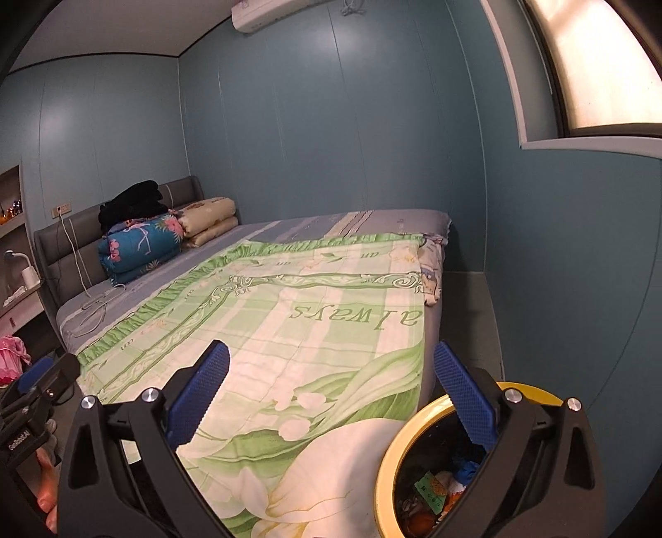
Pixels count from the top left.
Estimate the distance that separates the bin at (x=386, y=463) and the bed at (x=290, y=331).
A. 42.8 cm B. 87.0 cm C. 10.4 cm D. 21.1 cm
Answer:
A
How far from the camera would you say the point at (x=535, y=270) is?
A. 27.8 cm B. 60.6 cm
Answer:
B
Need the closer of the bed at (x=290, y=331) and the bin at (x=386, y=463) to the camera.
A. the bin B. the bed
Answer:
A
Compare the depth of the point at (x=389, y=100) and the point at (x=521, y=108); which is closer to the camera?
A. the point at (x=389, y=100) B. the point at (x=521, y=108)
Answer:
B
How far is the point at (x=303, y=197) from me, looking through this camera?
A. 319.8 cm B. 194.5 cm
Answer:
B
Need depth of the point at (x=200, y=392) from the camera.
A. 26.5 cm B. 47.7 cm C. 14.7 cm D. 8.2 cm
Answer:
D
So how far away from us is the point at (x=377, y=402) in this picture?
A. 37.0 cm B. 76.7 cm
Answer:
A
